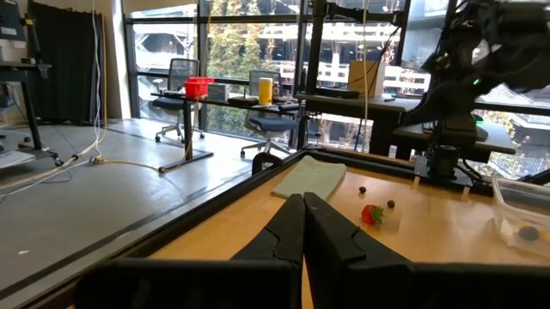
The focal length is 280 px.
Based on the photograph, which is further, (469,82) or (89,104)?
(89,104)

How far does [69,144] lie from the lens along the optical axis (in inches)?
112.14

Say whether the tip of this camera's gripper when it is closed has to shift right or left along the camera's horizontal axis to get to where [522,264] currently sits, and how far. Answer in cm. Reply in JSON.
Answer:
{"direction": "right", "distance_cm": 33.6}

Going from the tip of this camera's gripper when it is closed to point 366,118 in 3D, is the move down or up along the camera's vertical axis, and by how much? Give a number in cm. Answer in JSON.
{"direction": "up", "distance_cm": 16.4}

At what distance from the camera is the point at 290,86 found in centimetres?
319.1

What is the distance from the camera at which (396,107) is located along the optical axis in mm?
975

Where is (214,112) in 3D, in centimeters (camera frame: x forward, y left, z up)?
(349.8, 79.3, 56.0)

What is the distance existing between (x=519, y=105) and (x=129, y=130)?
4.074 metres

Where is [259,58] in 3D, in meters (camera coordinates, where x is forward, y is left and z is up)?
(3.232, 0.214, 1.148)

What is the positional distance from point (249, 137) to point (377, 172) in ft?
9.153

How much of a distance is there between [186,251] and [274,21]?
316.6 centimetres

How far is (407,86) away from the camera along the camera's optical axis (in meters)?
2.598

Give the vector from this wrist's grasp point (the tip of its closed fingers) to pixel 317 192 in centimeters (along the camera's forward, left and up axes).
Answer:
(44.7, -7.0, -5.2)

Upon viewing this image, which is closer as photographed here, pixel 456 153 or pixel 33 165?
pixel 456 153

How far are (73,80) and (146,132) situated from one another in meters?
1.134

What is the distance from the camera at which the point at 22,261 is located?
1.298 m

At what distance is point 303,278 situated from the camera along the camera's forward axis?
33.4 centimetres

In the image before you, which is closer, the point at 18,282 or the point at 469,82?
the point at 469,82

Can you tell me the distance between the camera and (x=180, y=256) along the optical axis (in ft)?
1.182

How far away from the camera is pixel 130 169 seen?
7.796 ft

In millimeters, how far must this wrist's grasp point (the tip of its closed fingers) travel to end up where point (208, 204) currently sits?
381

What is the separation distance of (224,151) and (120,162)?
977 millimetres

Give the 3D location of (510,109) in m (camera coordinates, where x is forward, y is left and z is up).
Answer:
(2.293, -1.939, 0.400)

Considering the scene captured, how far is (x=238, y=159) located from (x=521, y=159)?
8.198 feet

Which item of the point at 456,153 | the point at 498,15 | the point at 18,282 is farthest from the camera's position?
the point at 18,282

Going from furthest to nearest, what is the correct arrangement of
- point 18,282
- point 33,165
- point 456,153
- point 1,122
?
point 1,122
point 33,165
point 18,282
point 456,153

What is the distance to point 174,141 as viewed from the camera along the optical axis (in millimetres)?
3191
